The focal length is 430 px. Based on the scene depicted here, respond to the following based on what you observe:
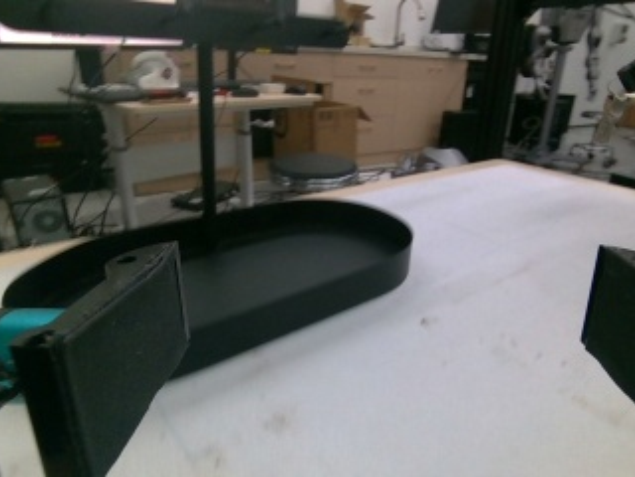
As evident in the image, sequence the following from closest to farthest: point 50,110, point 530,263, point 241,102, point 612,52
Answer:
point 530,263
point 241,102
point 50,110
point 612,52

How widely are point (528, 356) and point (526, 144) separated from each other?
3.879 meters

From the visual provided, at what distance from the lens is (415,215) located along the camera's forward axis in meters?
0.491

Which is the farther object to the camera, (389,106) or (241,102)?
(389,106)

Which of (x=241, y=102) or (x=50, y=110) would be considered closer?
(x=241, y=102)

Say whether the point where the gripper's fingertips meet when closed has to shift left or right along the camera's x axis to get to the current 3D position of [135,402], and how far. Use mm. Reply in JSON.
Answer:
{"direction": "left", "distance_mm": 46}

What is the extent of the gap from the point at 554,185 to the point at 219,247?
50.1 cm

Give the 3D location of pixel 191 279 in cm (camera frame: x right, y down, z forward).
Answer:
(-9.7, 3.2, 34.1)

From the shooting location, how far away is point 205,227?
379mm

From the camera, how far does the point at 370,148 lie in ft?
10.502

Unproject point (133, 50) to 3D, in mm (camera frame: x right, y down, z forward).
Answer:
(-679, -697, 1632)

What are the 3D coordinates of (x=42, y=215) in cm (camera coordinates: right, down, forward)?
(-92.8, -7.7, 150.5)

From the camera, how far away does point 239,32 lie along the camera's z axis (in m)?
0.317

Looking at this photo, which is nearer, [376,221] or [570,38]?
[376,221]

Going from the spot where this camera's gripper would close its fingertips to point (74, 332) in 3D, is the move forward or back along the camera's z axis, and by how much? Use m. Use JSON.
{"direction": "back", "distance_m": 0.054}

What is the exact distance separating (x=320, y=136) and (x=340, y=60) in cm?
80.4

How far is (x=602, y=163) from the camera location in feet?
11.270

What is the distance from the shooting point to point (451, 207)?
518 millimetres

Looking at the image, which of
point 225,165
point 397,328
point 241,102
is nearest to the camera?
point 397,328

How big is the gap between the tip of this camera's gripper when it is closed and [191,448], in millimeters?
145

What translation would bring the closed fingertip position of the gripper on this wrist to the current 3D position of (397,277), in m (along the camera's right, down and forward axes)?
(0.047, 0.023, 0.219)

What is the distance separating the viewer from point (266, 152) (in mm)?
2639

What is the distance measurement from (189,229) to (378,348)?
0.199 m

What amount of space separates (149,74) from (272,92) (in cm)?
47.3

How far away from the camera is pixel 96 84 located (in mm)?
1598

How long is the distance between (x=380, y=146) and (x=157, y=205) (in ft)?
5.520

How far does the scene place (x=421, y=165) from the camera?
2.562m
